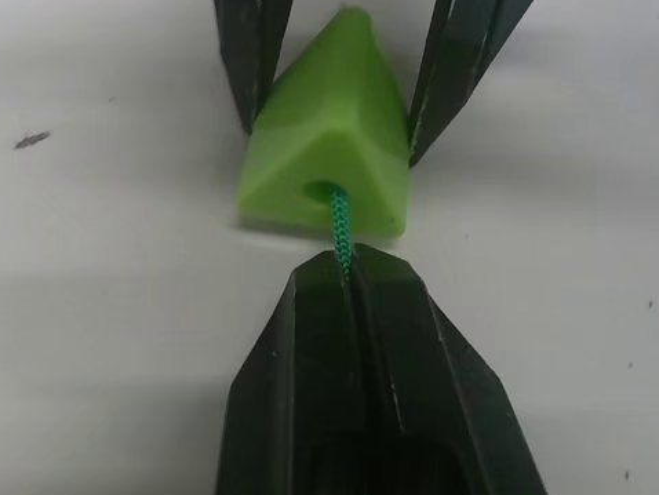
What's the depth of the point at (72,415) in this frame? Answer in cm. 8.5 centimeters from the camera.
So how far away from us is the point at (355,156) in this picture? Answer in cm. 8.3 centimeters from the camera.
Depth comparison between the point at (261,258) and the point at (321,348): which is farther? The point at (261,258) is further away.
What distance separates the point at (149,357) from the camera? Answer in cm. Depth: 8.9 centimeters.
